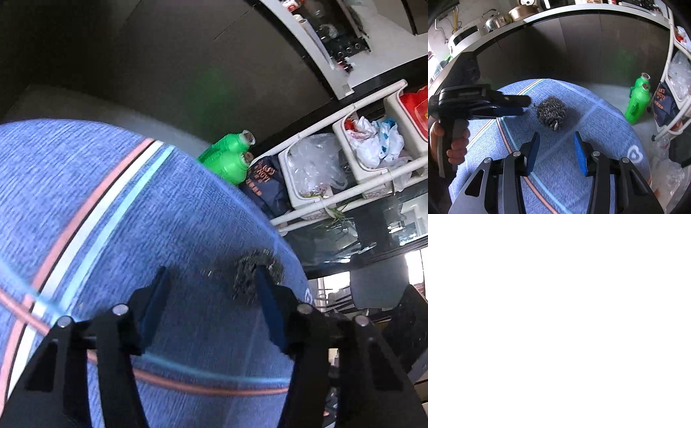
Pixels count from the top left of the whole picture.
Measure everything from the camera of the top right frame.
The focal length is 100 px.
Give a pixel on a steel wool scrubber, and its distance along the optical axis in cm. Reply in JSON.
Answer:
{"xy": [551, 113], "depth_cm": 14.3}

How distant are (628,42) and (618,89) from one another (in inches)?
19.07

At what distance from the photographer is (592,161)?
0.238 feet

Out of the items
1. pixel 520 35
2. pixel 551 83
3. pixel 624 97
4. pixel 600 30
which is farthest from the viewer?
pixel 624 97

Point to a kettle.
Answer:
(494, 19)

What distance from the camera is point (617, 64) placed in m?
0.673

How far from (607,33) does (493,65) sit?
830 mm

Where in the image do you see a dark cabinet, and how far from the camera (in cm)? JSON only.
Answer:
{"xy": [575, 49], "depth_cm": 72.1}

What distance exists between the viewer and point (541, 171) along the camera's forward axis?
12.4 centimetres

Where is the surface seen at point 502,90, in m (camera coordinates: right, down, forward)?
(-0.172, -0.064, 0.286)

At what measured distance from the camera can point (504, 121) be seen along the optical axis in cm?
20.4

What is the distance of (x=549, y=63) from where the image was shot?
91.8cm

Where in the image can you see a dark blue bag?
(663, 107)

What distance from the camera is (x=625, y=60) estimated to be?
60.8cm

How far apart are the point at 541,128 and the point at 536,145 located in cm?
6.6

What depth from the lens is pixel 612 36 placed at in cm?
50.6

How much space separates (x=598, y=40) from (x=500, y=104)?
2.637 feet

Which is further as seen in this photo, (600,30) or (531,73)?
(531,73)

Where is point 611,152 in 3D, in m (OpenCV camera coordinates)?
(0.073, 0.056, 0.114)

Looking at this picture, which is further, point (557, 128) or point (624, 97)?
point (624, 97)

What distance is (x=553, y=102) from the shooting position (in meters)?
0.147
